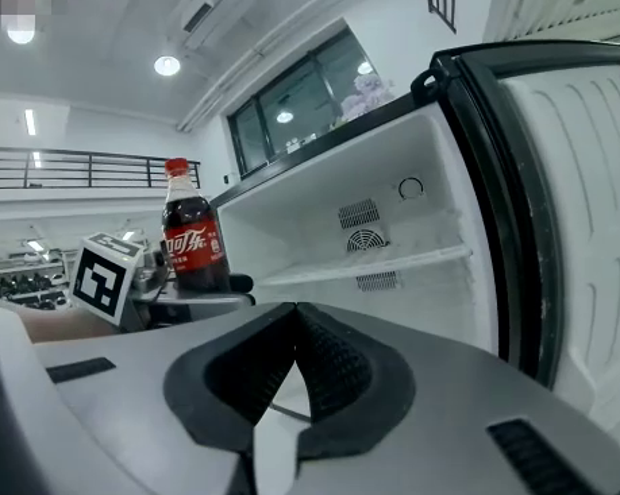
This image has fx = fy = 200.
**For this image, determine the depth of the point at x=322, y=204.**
18.4 in or so.

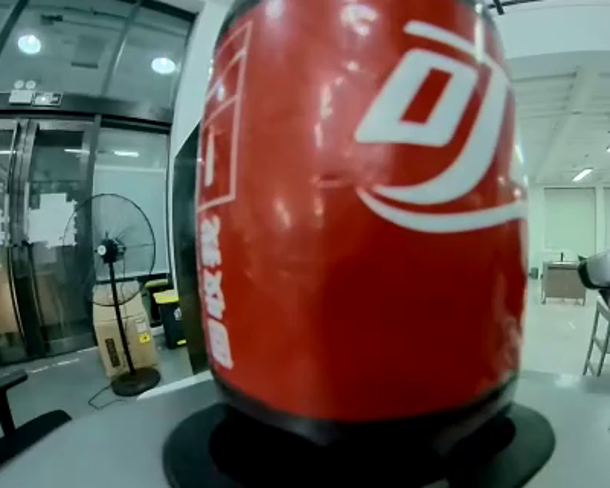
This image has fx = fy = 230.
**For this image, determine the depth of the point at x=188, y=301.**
15.1 in or so.

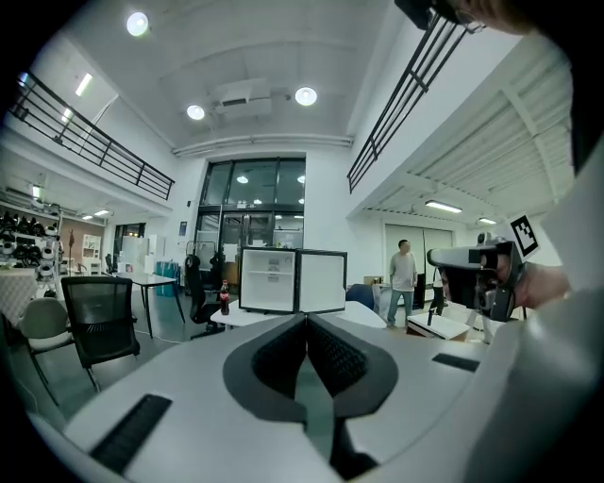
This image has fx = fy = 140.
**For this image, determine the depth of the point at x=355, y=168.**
139.6 in or so.

